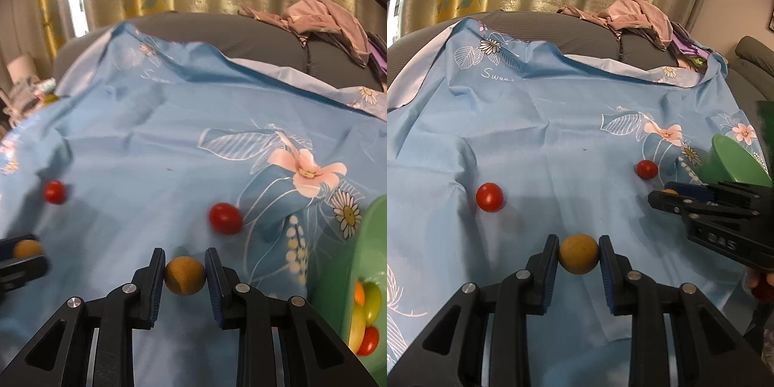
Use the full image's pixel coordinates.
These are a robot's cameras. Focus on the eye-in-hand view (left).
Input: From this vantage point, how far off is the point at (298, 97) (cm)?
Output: Close to 34.1 centimetres.
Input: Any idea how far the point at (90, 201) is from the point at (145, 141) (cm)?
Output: Estimated: 9.2 centimetres.
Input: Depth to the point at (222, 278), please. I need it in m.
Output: 0.084 metres.
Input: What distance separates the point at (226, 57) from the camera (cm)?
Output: 33.3 centimetres or so.
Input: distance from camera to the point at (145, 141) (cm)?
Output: Approximately 20.6 centimetres.
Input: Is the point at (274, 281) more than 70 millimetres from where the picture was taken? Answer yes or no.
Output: yes
